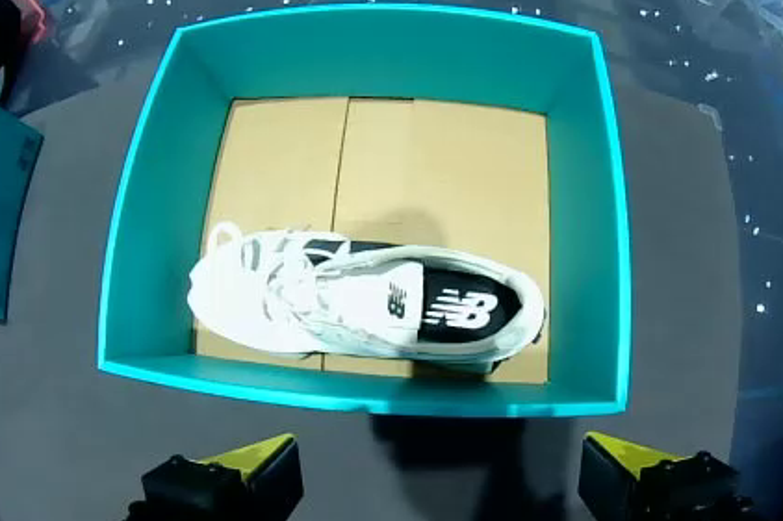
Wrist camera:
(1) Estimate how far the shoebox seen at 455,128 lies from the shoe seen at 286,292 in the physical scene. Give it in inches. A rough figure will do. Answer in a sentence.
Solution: From the shoe seen at 286,292 to the shoebox seen at 455,128 it is 9 inches.
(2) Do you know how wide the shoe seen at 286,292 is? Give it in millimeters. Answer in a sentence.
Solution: From the image, the width of the shoe seen at 286,292 is estimated at 77 millimeters.
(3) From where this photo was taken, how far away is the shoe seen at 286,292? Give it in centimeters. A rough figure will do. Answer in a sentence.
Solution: From where the picture was taken, the shoe seen at 286,292 is about 27 centimeters away.
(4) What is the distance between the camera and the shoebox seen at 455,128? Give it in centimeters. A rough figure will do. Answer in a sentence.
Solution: From the lens, the shoebox seen at 455,128 is about 38 centimeters away.
